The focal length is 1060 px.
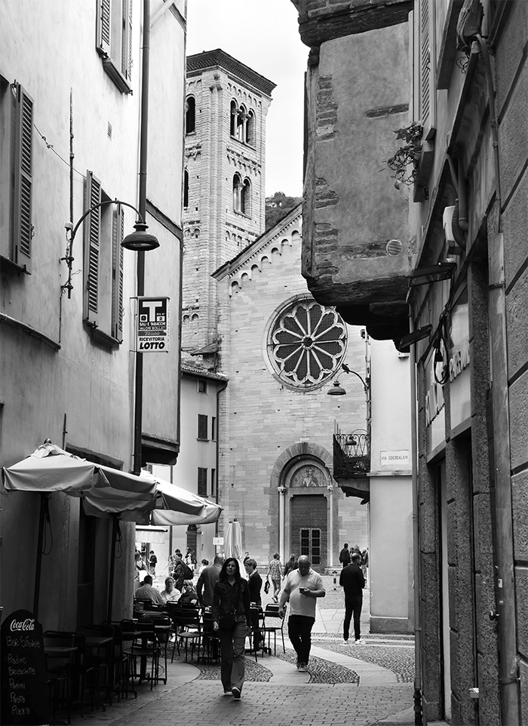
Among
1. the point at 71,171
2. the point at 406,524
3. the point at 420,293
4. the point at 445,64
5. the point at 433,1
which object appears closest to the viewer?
the point at 445,64

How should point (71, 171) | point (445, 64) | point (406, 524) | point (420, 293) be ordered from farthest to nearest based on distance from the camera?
point (406, 524) → point (71, 171) → point (420, 293) → point (445, 64)

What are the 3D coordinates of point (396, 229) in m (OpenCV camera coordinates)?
(1.37, -1.38, 10.91)

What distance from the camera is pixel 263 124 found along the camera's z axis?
64250 mm

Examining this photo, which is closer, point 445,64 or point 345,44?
point 445,64

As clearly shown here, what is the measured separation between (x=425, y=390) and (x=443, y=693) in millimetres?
2707

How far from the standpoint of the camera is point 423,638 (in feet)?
31.9

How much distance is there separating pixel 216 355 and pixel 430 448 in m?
40.9

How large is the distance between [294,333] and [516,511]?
44.7 m

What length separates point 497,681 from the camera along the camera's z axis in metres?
5.45

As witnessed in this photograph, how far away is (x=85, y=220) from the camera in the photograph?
13109mm

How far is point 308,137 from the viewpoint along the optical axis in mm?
11750

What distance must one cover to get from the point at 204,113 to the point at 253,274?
14.3m

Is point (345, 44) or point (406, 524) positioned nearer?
point (345, 44)

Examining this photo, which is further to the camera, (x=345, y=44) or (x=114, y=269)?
(x=114, y=269)

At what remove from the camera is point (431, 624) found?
9289mm

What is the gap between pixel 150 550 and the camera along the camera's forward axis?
1695 inches

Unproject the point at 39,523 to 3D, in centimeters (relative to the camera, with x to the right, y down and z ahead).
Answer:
(-238, 170, 1120)

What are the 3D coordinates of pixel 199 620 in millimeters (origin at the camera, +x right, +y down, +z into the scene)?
(-1052, 4202, 17250)

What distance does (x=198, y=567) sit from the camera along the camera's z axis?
155ft

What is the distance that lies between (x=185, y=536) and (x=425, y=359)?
3876 centimetres

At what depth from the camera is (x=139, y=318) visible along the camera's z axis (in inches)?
588

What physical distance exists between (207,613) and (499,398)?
45.7 feet
